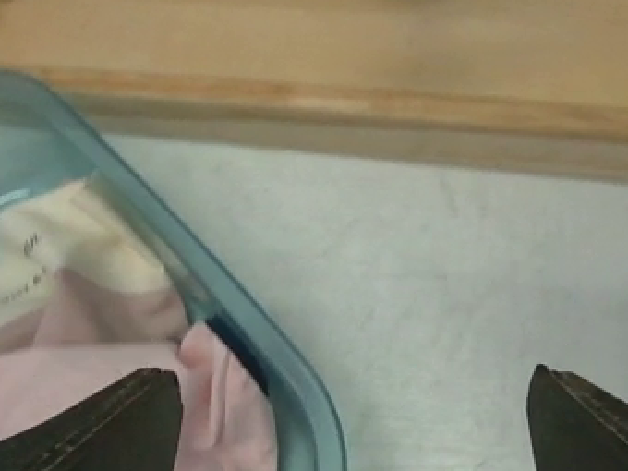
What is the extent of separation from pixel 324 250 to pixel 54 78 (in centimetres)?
19.0

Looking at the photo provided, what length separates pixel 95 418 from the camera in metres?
0.11

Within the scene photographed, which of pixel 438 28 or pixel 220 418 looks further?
pixel 438 28

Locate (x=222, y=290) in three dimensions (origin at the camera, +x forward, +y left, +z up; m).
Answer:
(0.342, 0.042, -0.026)

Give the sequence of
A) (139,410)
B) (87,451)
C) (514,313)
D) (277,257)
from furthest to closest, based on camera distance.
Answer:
(277,257), (514,313), (139,410), (87,451)

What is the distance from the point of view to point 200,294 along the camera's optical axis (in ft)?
1.32

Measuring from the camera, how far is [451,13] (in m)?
0.45

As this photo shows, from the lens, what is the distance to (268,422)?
1.166 ft

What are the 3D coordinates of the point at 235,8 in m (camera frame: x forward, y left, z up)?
(0.493, 0.051, 0.149)

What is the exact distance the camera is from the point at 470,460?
354 mm

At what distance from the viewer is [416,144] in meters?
0.40

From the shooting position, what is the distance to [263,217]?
0.43 metres

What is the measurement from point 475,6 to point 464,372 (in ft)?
0.74

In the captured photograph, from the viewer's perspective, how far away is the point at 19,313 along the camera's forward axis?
1.315ft

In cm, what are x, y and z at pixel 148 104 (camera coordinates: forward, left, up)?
(43.3, 9.5, 7.5)

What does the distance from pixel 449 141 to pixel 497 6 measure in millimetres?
111

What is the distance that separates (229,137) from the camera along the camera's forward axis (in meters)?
0.45

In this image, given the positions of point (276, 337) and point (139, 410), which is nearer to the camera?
point (139, 410)

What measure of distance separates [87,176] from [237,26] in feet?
0.47

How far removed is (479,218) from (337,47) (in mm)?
146

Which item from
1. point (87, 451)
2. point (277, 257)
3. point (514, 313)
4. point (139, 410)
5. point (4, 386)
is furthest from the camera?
point (277, 257)

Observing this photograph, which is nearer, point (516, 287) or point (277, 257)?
point (516, 287)

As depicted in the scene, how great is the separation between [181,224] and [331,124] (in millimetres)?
105
